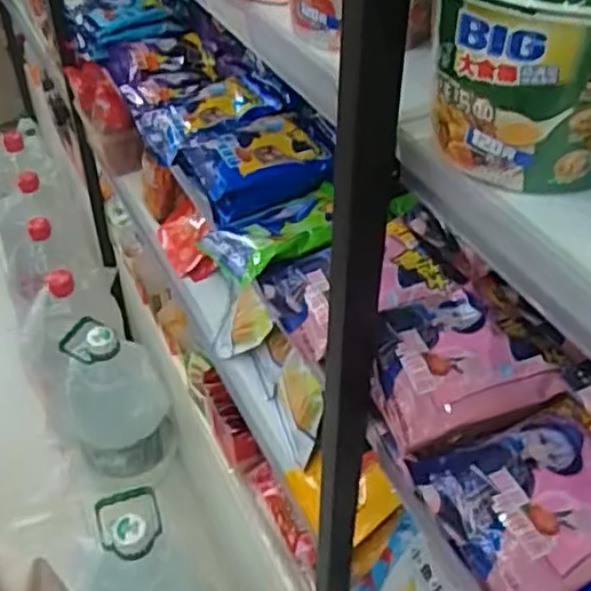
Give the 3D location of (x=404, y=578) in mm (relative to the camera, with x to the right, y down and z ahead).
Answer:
(107, 280, 758)

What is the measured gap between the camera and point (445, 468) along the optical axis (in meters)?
0.56

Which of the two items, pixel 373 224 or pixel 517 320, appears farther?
pixel 373 224

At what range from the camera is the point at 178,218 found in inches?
53.69

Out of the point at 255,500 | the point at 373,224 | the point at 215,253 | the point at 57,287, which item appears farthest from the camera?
the point at 57,287

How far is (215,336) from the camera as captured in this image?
3.827 feet

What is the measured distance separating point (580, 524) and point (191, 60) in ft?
3.01

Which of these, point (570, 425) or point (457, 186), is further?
point (570, 425)

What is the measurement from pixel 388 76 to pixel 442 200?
0.15m

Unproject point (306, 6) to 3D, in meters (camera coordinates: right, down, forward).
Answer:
(0.009, -0.220, 0.559)

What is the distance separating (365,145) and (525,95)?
257mm

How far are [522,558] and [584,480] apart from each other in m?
0.08

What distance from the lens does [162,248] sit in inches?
53.96

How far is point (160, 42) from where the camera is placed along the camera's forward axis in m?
1.24

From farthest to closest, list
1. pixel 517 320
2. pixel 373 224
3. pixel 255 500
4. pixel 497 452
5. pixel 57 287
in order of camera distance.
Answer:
pixel 57 287
pixel 255 500
pixel 373 224
pixel 517 320
pixel 497 452

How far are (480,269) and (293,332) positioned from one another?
0.18 meters

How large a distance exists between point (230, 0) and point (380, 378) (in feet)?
1.25

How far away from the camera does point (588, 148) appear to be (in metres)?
0.41

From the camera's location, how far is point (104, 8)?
1.27 metres

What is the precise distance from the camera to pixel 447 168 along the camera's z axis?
1.497ft

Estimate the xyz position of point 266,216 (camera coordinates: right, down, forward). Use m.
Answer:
(-0.033, -0.091, 0.856)

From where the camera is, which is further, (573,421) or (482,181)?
(573,421)

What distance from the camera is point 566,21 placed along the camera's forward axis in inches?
13.94
